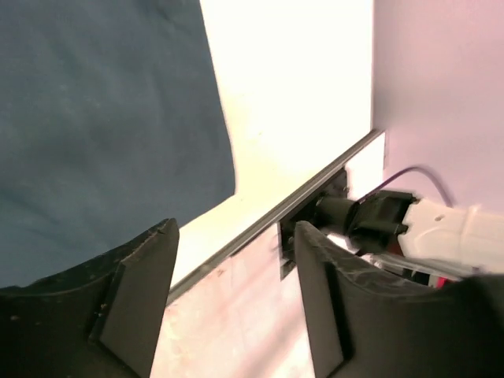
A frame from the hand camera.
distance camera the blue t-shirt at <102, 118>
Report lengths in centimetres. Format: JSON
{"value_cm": 21.1}
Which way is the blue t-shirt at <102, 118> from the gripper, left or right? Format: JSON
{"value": "left"}
